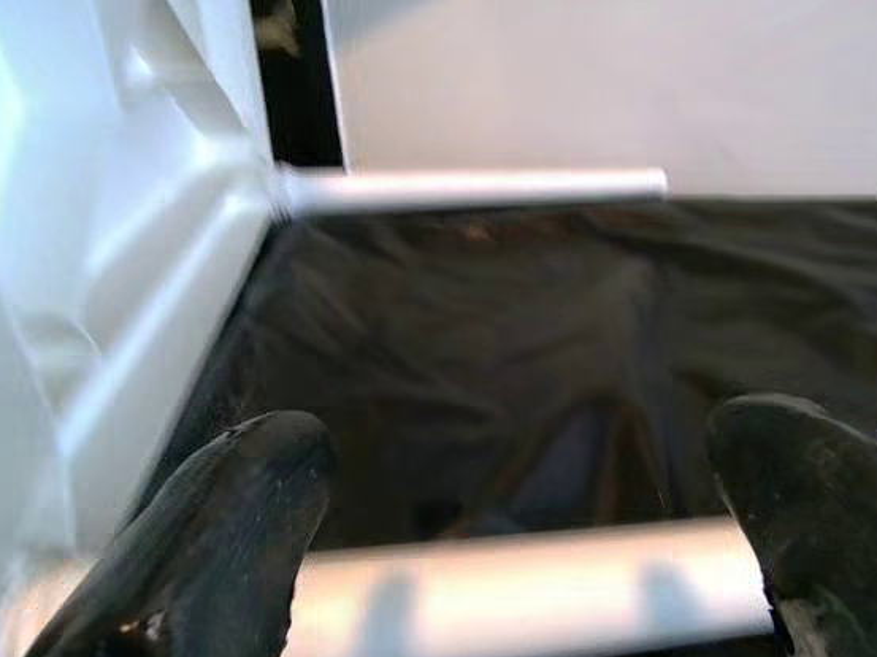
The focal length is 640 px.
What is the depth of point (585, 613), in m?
0.186
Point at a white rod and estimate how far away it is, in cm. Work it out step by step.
Position in the image: (308, 191)
Edge pixels: (279, 191), (663, 194)
Span in the image = sqrt((663 - 279)**2 + (194 - 191)**2) = 384 px
Real span ~ 34.4 cm
Depth = focal length * real span / span in the image = 640 * 34.4 / 384 = 57.3 cm
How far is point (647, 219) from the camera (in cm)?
54.2
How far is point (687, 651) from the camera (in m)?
0.194
